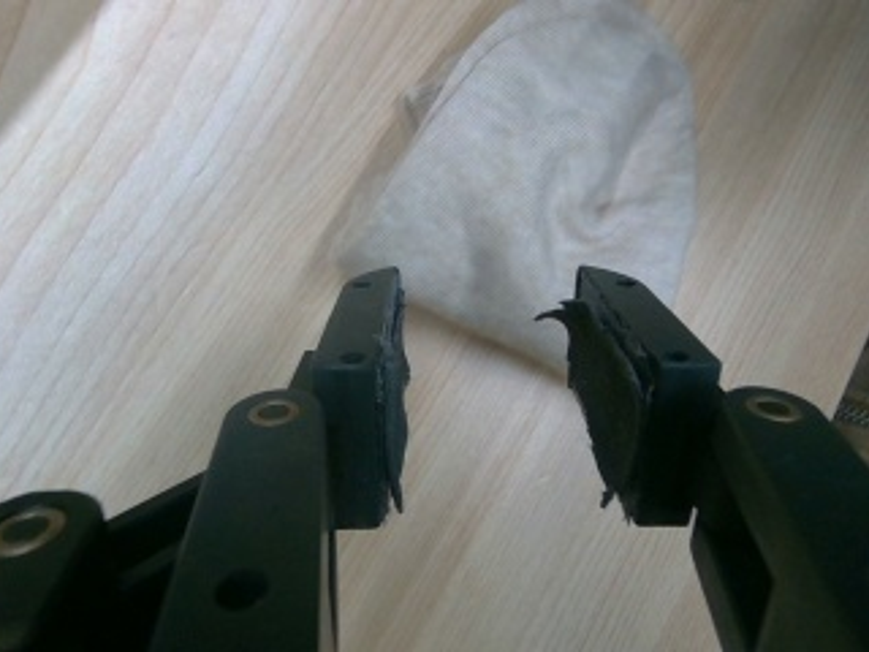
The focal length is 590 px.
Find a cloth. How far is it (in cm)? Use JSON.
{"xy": [539, 186], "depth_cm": 14.6}
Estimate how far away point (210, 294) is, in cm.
14.9
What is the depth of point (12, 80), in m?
0.145
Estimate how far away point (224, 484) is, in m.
0.063
